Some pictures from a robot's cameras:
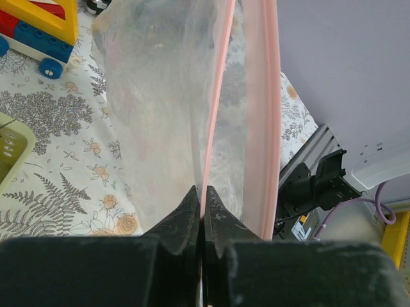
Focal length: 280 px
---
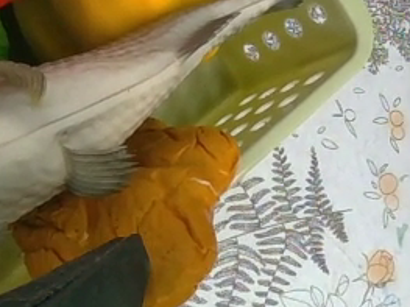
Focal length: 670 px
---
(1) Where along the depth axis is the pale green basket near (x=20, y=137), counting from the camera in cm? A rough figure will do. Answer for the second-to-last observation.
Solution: about 26 centimetres
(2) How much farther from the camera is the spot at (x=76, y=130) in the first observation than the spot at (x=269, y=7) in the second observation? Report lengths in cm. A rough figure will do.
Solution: 16 centimetres
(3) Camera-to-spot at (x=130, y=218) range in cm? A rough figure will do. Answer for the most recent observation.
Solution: about 17 centimetres
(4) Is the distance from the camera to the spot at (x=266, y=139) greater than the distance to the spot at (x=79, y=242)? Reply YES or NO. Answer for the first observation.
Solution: YES
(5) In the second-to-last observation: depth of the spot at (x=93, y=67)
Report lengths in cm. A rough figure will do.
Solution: about 42 centimetres
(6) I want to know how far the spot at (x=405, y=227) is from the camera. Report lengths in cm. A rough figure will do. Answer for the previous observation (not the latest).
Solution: about 72 centimetres
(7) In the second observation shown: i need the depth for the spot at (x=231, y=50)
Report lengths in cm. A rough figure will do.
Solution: about 30 centimetres
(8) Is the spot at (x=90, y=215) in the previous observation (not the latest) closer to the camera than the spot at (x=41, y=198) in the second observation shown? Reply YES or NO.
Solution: NO
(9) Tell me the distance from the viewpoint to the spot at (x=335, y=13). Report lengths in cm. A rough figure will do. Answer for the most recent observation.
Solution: about 24 centimetres
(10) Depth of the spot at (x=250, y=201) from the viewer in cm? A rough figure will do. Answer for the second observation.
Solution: about 31 centimetres
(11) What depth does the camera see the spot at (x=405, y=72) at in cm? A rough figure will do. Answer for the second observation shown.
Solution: about 36 centimetres
